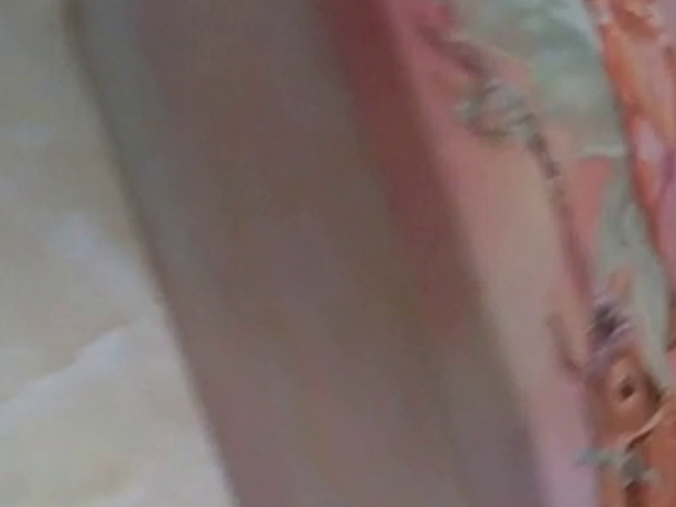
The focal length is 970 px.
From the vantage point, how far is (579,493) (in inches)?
5.87

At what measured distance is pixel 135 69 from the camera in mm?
194

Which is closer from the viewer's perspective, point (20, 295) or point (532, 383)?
point (532, 383)

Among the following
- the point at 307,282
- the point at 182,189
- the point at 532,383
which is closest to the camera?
the point at 532,383

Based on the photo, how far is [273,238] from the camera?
17.7cm

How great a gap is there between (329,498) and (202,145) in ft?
0.231

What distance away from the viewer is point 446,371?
0.150 m

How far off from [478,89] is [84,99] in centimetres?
9.1

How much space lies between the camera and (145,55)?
191mm

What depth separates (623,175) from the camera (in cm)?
17.8

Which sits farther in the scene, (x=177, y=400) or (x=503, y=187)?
(x=177, y=400)

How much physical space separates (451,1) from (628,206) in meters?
0.053

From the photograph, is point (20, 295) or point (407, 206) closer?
point (407, 206)

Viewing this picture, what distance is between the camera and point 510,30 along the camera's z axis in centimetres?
16.2

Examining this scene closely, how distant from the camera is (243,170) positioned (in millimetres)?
178

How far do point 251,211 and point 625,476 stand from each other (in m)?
0.081

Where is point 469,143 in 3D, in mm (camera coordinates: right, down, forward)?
(20, -17, 148)

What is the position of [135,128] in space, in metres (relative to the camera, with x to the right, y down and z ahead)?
(-0.040, -0.025, 0.198)

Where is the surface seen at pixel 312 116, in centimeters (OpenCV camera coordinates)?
(-0.4, -2.3, 16.3)

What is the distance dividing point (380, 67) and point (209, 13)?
0.042 m

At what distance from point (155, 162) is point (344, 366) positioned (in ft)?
0.193

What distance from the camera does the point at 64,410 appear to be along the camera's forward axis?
187 millimetres

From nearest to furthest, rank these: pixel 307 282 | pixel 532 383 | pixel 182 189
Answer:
pixel 532 383
pixel 307 282
pixel 182 189
